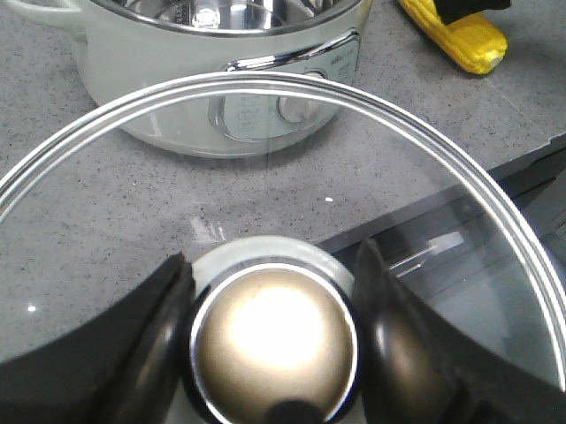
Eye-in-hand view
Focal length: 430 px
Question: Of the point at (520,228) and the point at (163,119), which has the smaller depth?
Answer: The point at (520,228)

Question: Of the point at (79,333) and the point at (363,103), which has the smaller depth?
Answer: The point at (79,333)

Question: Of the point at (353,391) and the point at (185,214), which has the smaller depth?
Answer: The point at (353,391)

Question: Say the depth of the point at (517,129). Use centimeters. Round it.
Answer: Roughly 44 cm

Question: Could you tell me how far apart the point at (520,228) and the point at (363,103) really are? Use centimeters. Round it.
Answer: Roughly 8 cm

